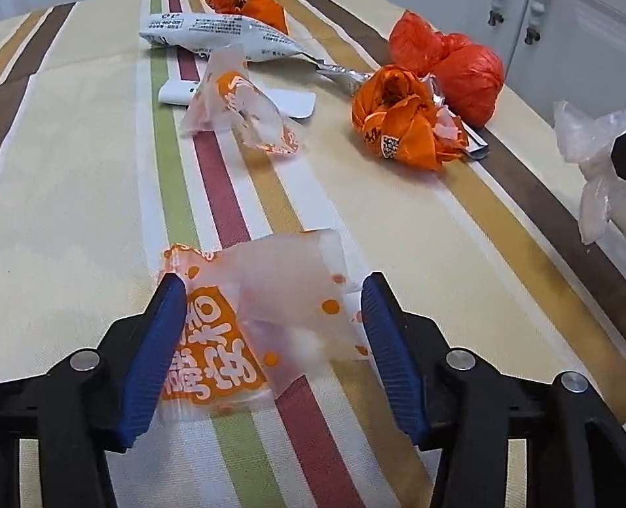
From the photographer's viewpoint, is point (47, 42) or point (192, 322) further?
point (47, 42)

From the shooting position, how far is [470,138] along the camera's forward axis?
7.70 inches

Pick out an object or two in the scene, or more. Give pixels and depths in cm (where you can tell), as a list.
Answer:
- orange-and-clear wrapper (254,322)
- red bag (458,64): 20.1 cm
- striped tablecloth (11,218): 14.8 cm
- white printed packet (215,32): 23.2 cm

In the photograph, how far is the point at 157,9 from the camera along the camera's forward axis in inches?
12.73

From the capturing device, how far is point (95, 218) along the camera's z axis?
15.5cm

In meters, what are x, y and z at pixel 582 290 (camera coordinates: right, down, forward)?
(0.121, 0.022, 0.152)

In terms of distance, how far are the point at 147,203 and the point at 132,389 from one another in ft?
0.353

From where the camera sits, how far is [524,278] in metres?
0.155

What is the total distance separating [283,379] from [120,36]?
309mm

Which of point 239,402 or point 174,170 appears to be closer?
point 239,402

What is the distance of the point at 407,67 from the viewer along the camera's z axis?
0.230 meters

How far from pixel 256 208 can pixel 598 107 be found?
0.547 m

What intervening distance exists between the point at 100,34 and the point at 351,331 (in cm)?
32.8

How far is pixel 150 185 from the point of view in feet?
0.559

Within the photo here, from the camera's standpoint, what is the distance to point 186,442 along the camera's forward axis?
107 mm

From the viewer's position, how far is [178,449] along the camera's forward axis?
0.346ft

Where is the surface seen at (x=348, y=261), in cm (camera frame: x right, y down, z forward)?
(1.3, 0.3, 15.5)

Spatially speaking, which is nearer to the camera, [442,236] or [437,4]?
[442,236]
